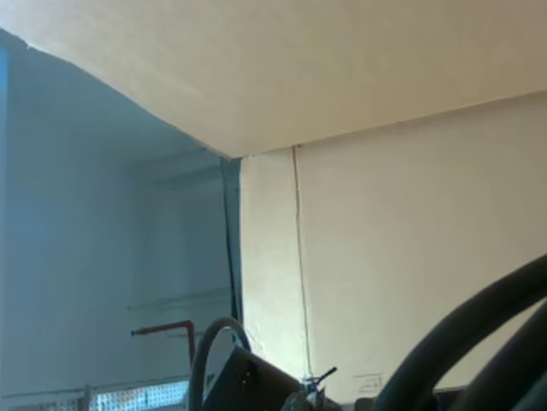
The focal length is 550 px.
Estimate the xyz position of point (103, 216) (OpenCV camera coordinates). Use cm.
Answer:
(-110.1, 7.6, 378.8)

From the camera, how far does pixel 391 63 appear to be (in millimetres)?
808

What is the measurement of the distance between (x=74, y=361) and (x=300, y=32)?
9.702ft

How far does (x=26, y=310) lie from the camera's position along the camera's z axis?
121.54 inches

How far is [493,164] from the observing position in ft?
3.34

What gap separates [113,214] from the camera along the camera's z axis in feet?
12.73

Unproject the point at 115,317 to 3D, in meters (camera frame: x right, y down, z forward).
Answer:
(-0.977, 0.707, 3.579)

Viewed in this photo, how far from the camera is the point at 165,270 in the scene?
3.82 metres

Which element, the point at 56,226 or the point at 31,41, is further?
the point at 56,226

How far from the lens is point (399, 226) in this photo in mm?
1078

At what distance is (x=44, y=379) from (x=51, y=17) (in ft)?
8.96

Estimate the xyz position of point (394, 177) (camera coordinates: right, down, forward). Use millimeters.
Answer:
(251, -57, 1106)

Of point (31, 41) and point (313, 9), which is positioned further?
point (31, 41)

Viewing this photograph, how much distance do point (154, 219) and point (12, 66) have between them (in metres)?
1.26

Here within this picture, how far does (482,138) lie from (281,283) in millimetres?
510

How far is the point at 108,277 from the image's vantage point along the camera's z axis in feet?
11.98

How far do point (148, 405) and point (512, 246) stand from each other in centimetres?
308.8

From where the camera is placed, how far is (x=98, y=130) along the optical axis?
12.920ft

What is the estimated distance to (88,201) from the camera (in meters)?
3.73

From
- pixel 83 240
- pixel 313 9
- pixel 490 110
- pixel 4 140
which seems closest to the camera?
pixel 313 9

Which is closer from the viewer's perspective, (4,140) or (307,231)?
(307,231)

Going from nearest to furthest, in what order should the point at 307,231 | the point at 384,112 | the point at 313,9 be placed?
1. the point at 313,9
2. the point at 384,112
3. the point at 307,231

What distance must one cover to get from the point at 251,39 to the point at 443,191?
504 mm
